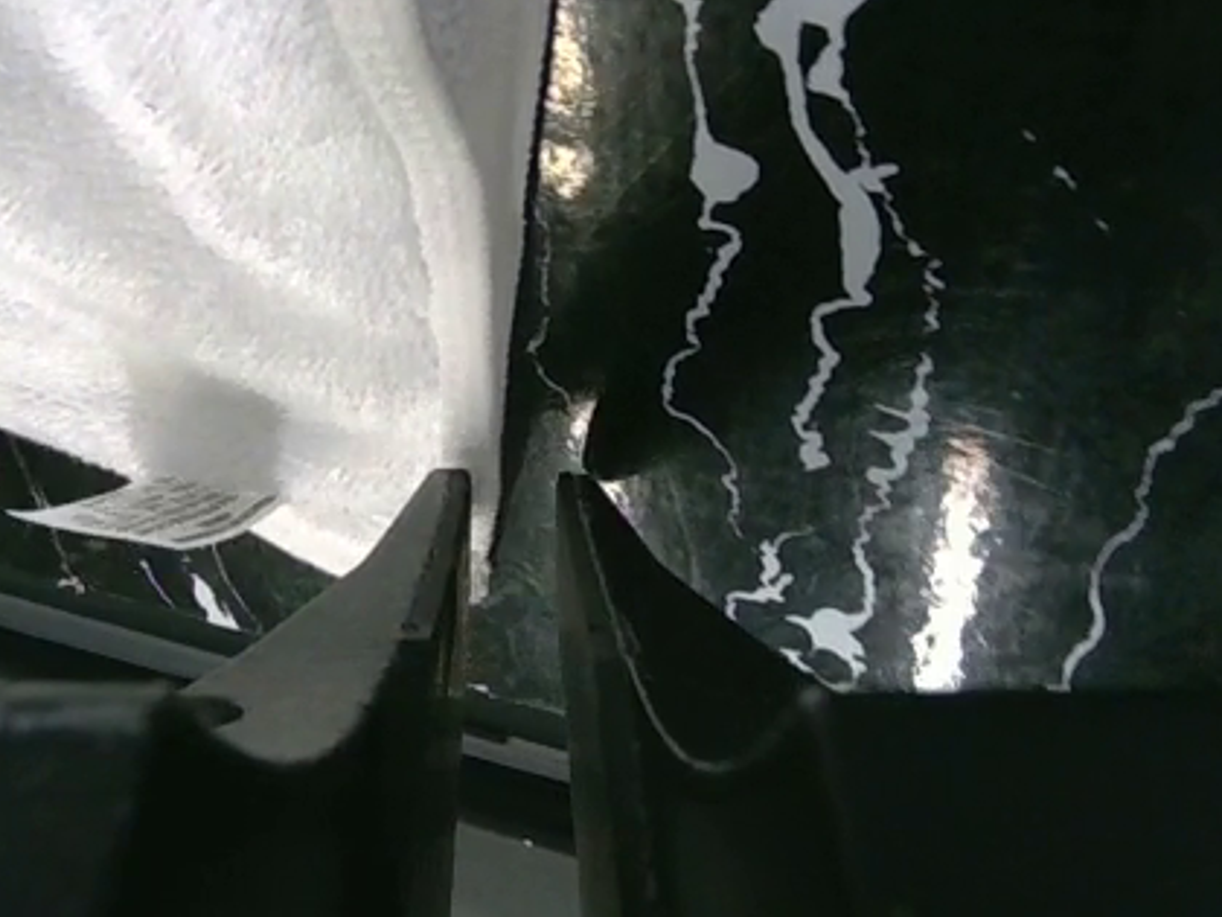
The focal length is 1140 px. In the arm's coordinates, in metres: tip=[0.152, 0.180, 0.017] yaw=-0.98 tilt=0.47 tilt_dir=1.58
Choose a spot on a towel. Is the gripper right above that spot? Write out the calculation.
Towel: pixel (62, 4)
Where the gripper would land: (538, 457)
Offset right in the picture ≈ -0.058 m
Offset up in the picture ≈ 0.058 m
Picture right, in the arm's axes = (cos(yaw), sin(yaw)) = (cos(-0.98), sin(-0.98)) = (0.557, -0.830)
Picture up, in the arm's axes = (-sin(yaw), cos(yaw)) = (0.830, 0.557)
Move = offset right × picture right + offset up × picture up = -0.058 × (0.557, -0.830) + 0.058 × (0.830, 0.557) = (0.016, 0.080) m
New position = tip + move = (0.152, 0.180) + (0.016, 0.080) = (0.168, 0.260) m
Distance to move = √(0.016² + 0.080²) = 0.082 m
Lined up (within 0.02 m)? 0.082 ≥ 0.02, so no
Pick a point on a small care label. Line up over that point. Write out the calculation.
Small care label: pixel (167, 513)
Where the gripper would land: (538, 457)
Offset right in the picture ≈ -0.061 m
Offset up in the picture ≈ -0.025 m
Picture right, in the arm's axes = (cos(yaw), sin(yaw)) = (cos(-0.98), sin(-0.98)) = (0.557, -0.830)
Picture up, in the arm's axes = (-sin(yaw), cos(yaw)) = (0.830, 0.557)
Move = offset right × picture right + offset up × picture up = -0.061 × (0.557, -0.830) + (-0.025) × (0.830, 0.557) = (-0.055, 0.037) m
New position = tip + move = (0.152, 0.180) + (-0.055, 0.037) = (0.097, 0.217) m
Distance to move = √((-0.055)² + 0.037²) = 0.066 m
Already lined up (within 0.02 m)? 0.066 ≥ 0.02, so no
